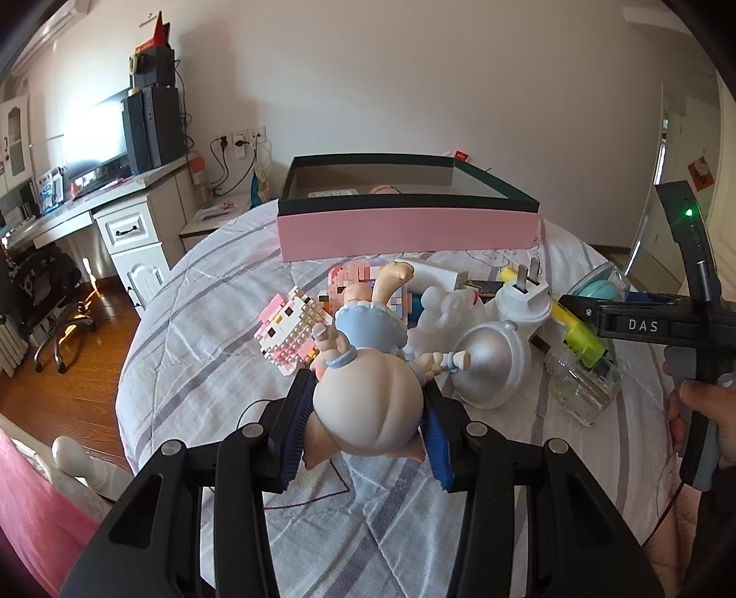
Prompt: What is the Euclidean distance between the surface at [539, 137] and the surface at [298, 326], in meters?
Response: 1.981 metres

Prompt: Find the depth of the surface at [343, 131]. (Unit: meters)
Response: 1.219 metres

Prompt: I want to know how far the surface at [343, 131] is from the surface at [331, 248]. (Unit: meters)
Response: 1.247 metres

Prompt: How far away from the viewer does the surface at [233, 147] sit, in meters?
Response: 1.143 metres

